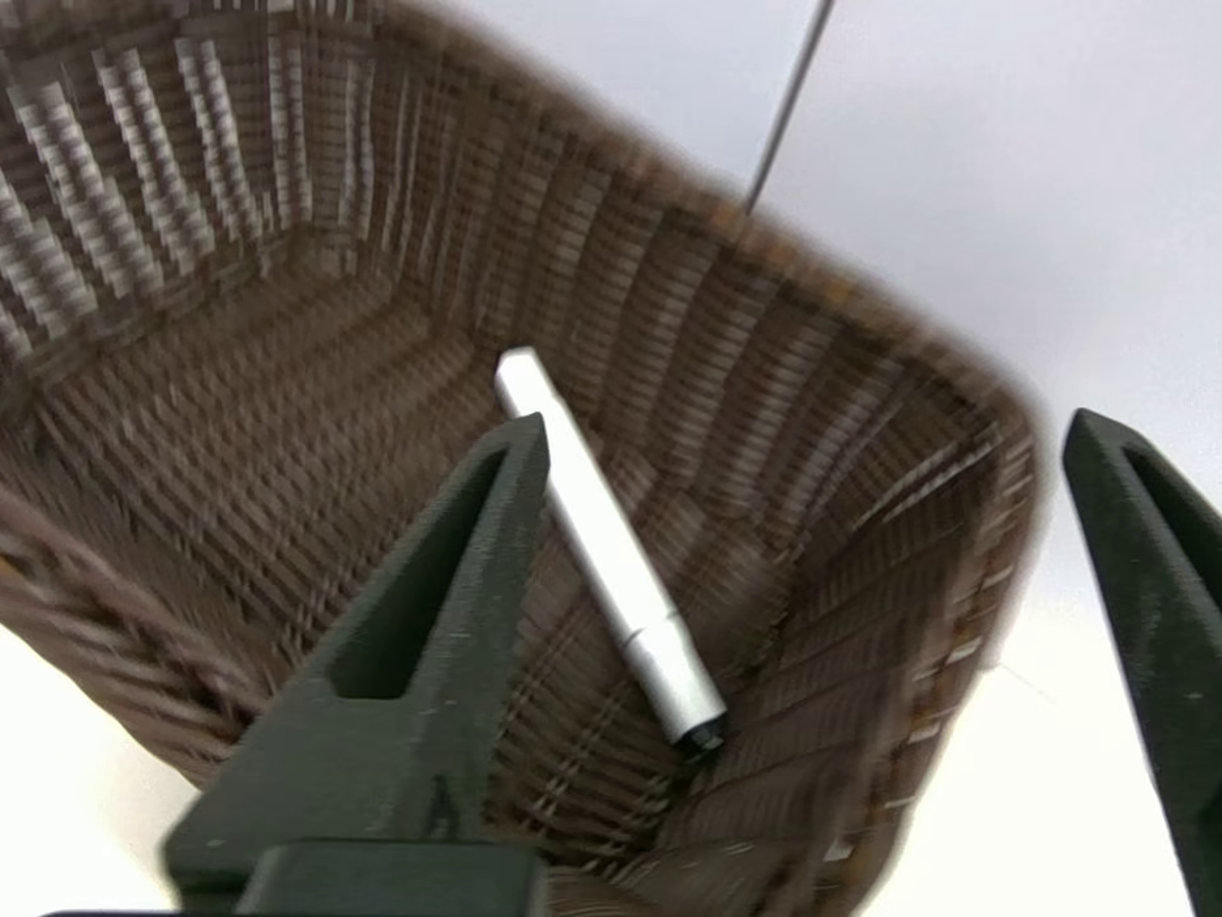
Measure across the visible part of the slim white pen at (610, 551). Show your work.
Real size ≈ 2.0 cm
Opposite edges: (580, 567), (637, 538)
Size in pixels = sqrt((637 - 580)^2 + (567 - 538)^2) = 64 px
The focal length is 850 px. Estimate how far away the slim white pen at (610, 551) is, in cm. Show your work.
Distance = focal length * real size / size in pixels = 850 * 2.0 / 64 = 26.6 cm
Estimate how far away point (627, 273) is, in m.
0.276
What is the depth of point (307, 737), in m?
0.070
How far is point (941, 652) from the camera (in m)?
0.182
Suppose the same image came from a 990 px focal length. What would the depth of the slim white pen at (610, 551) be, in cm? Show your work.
Distance = focal length * real size / size in pixels = 990 * 2.0 / 64 = 30.9 cm
